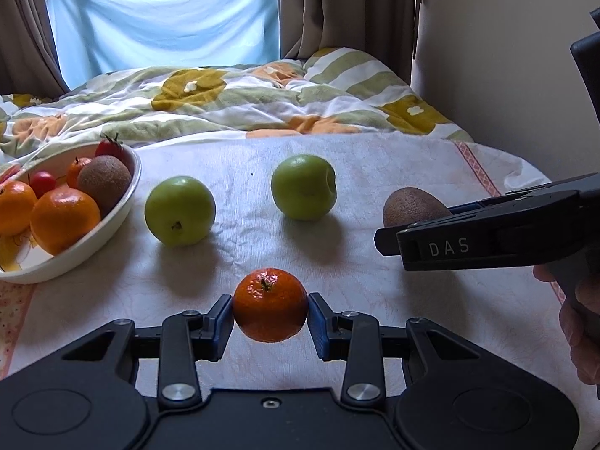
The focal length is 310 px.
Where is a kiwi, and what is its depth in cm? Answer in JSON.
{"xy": [411, 208], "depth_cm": 19.9}
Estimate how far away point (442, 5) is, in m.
0.847
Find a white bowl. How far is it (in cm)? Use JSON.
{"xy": [23, 276], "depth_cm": 18.0}
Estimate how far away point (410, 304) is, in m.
0.196
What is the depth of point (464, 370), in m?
0.063
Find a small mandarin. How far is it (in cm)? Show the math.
Location: (270, 305)
Edges: (232, 305), (308, 305)
Size in the image = 308 - 232 = 76 px
Physical size ≈ 3.3 cm
Depth = focal length · physical size / size in the image = 310 · 3.3 / 76 = 13.5 cm
